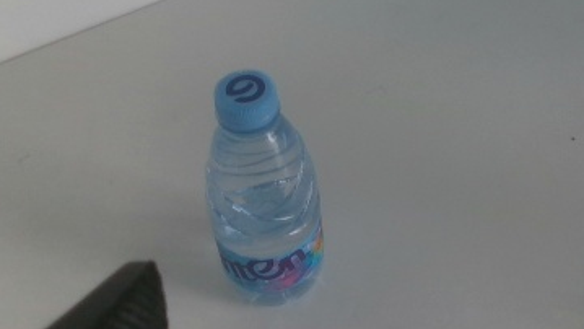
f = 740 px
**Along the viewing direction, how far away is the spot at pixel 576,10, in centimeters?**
about 65.7 centimeters

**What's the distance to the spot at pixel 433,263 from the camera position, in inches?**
about 19.4 inches

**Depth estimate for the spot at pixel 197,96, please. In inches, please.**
about 24.5 inches

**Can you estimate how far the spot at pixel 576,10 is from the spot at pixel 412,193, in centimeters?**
about 27.0 centimeters

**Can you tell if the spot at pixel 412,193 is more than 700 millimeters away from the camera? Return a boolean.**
false

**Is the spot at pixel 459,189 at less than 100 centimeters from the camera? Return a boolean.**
true

